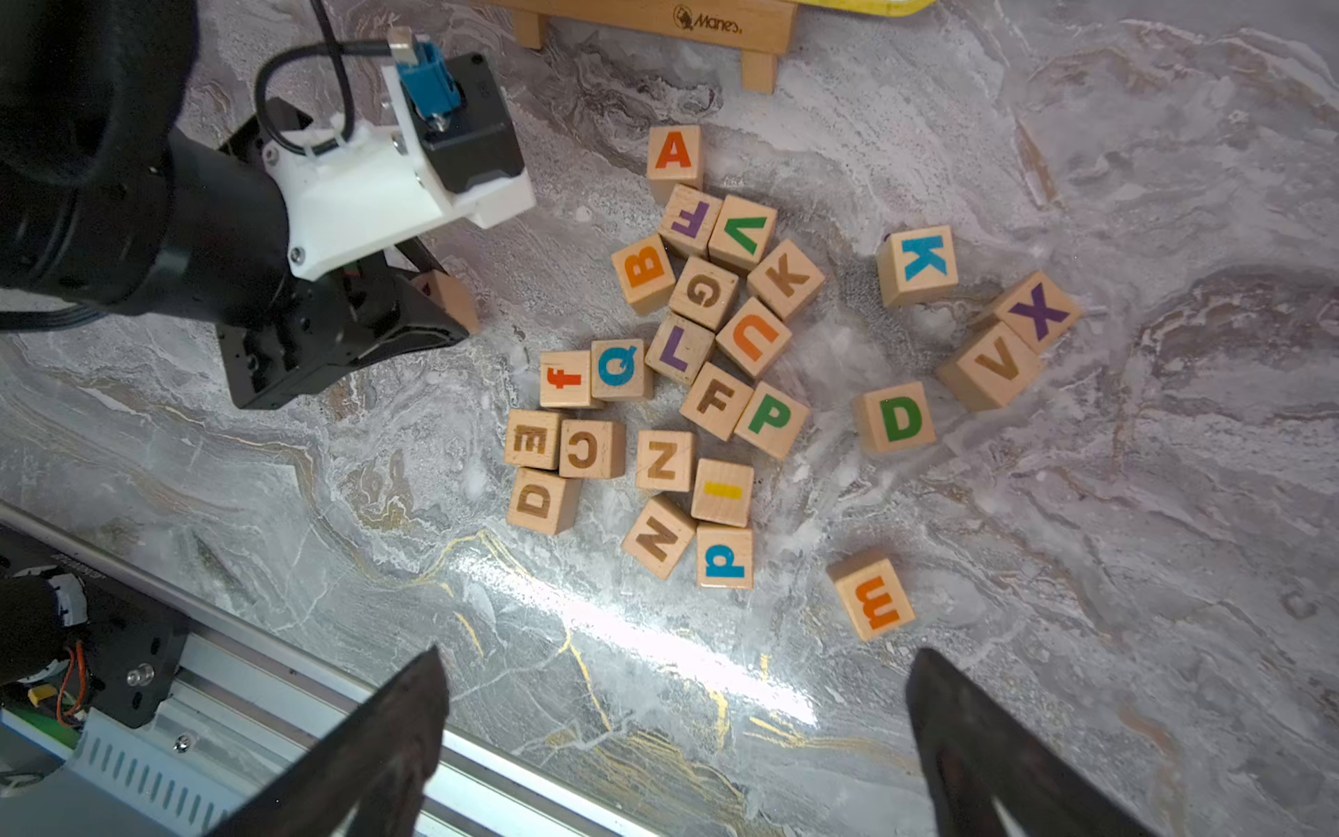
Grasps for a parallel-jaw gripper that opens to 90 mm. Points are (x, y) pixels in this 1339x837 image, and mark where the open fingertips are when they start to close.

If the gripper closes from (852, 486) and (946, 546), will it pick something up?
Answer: No

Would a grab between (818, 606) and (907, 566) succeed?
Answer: Yes

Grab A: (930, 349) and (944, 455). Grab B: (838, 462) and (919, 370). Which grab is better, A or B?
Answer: B

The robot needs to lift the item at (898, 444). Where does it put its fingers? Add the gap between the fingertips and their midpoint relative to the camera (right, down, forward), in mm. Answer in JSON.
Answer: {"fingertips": [[835, 430], [935, 412]], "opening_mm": 53, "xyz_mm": [119, 5, 259]}

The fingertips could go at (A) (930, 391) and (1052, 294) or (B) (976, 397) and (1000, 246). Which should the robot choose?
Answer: A

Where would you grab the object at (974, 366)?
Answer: [[950, 315], [1041, 382]]

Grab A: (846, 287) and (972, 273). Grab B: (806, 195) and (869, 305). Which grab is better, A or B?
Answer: A

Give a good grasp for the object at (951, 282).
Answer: [[875, 219], [941, 333]]

